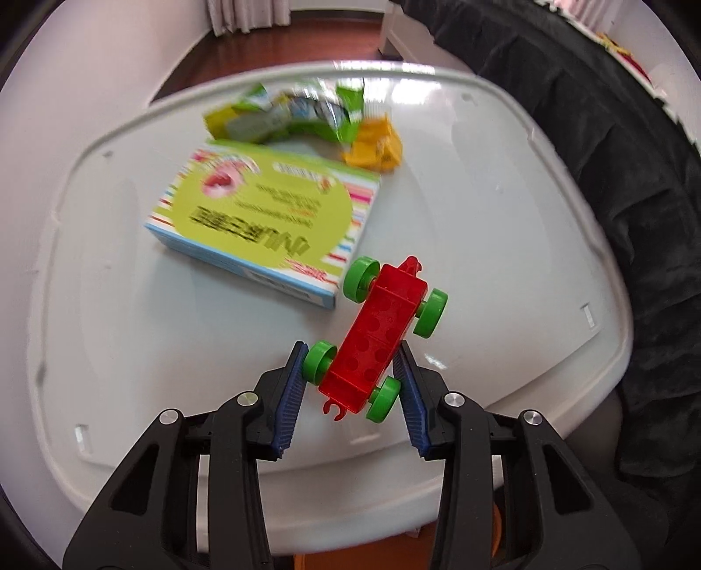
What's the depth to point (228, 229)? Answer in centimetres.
14.5
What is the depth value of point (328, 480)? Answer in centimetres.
12.9
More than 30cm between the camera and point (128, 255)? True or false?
False
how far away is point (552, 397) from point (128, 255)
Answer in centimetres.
35.8
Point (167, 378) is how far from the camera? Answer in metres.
0.137
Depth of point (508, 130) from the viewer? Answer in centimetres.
25.7
